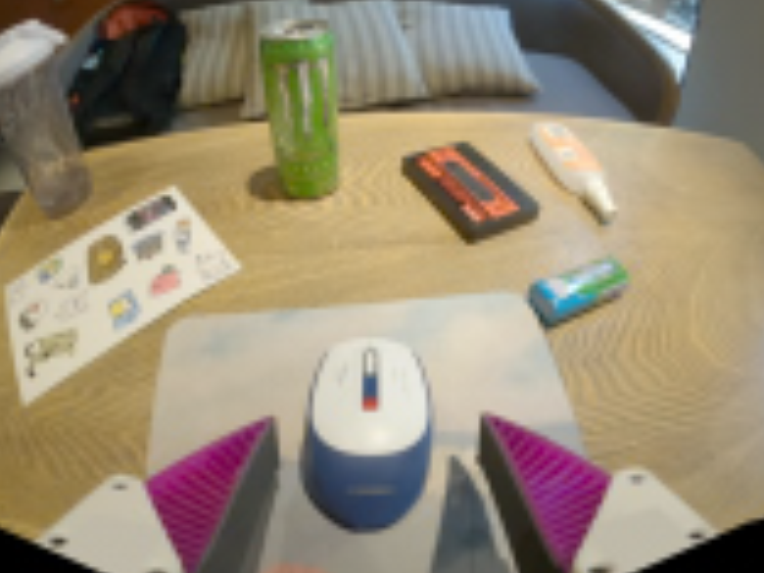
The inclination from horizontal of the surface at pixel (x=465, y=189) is 2 deg.
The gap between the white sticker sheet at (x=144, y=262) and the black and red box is 17 cm.
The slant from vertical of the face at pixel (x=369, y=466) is 58 deg.
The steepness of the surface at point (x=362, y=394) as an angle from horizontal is 7 deg.
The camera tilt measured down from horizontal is 49 deg.
